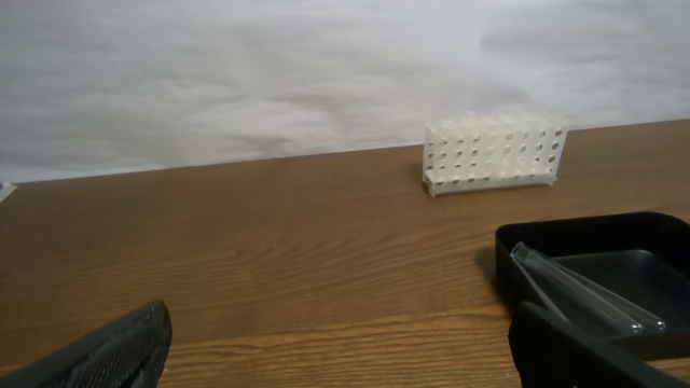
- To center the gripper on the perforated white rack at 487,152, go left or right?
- right
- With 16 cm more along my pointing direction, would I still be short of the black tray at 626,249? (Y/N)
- Y
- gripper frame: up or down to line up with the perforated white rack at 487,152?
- down
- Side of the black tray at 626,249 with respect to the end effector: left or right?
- right
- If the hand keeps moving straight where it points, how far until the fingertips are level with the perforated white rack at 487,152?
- around 0.382 m
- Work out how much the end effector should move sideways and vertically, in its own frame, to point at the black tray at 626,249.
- right by 0.288 m / down by 0.139 m
